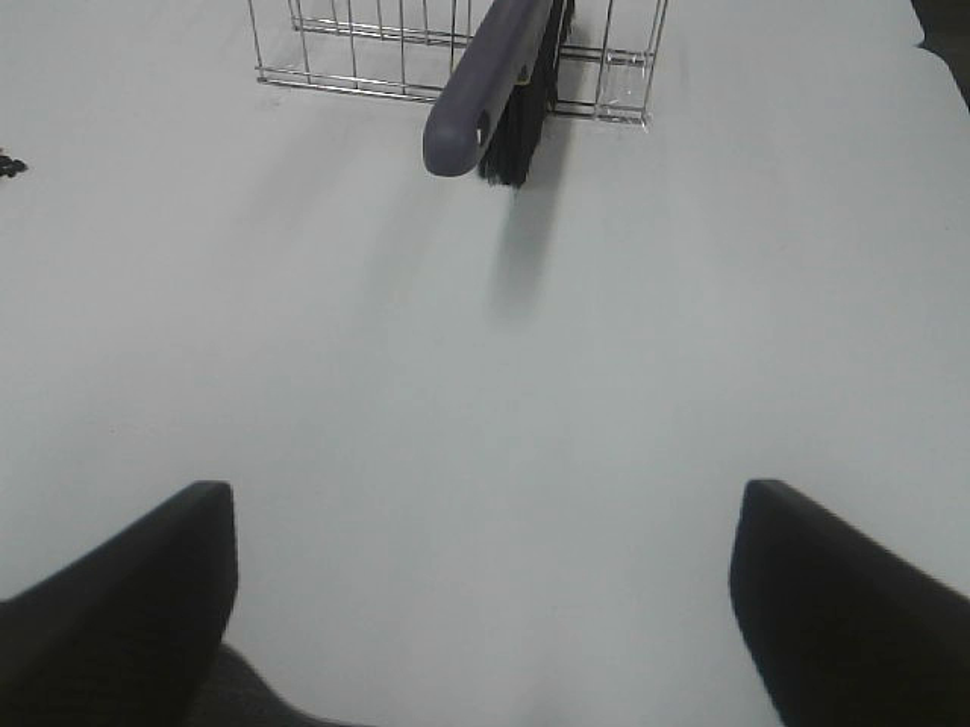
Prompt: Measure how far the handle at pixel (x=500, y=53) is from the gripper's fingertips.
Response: 31.6 centimetres

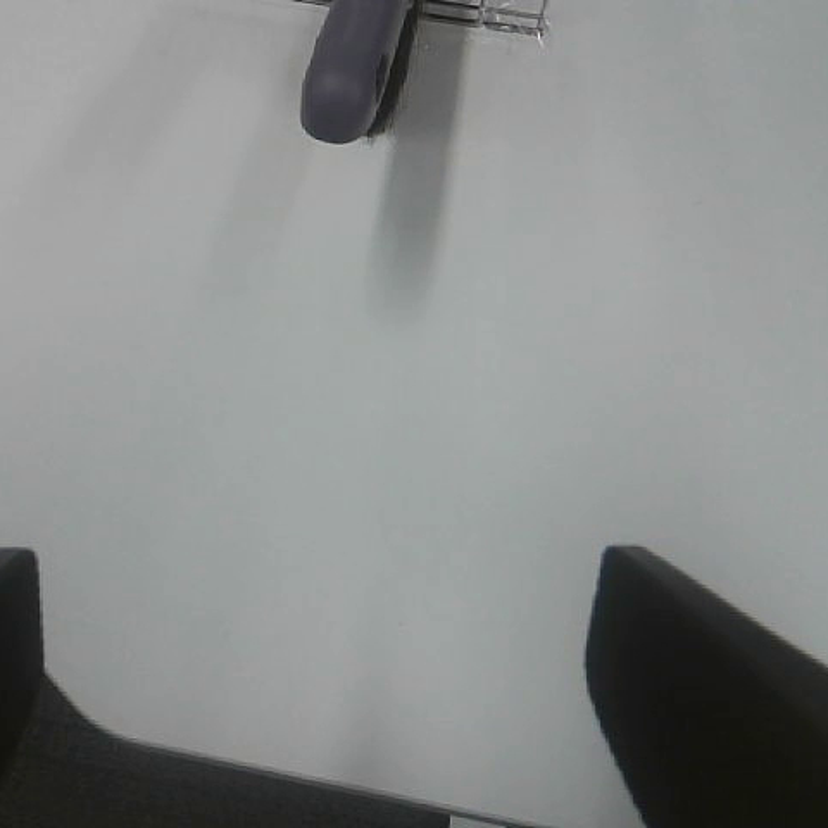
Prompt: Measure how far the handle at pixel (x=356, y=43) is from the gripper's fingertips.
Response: 24.7 centimetres

